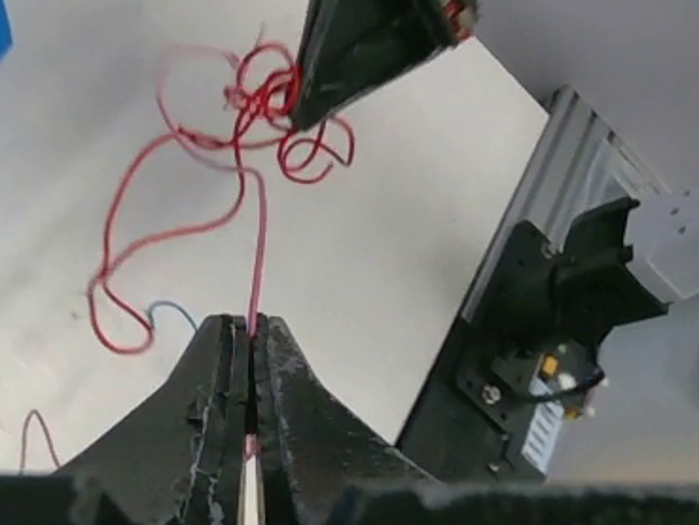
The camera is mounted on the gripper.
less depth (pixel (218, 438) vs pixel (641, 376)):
pixel (218, 438)
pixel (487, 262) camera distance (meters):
0.733
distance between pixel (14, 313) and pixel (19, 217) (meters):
0.062
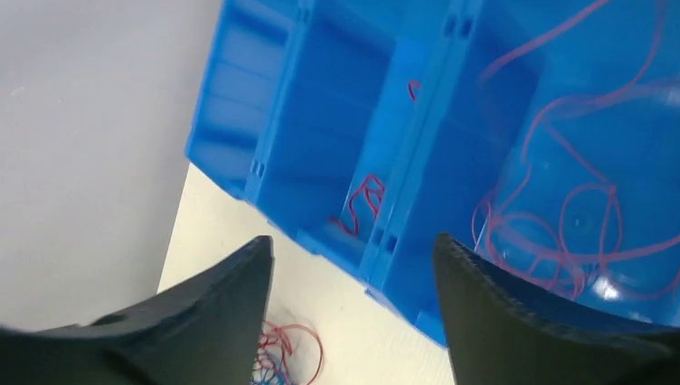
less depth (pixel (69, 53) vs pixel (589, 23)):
pixel (589, 23)
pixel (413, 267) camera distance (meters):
0.260
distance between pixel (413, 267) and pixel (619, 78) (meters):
0.191
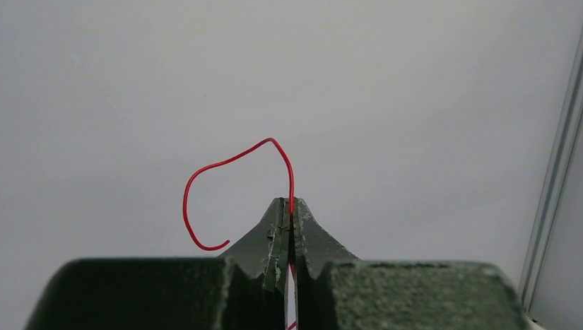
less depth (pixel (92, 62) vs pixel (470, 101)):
pixel (92, 62)
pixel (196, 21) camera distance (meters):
0.315
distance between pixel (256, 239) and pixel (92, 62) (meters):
0.293
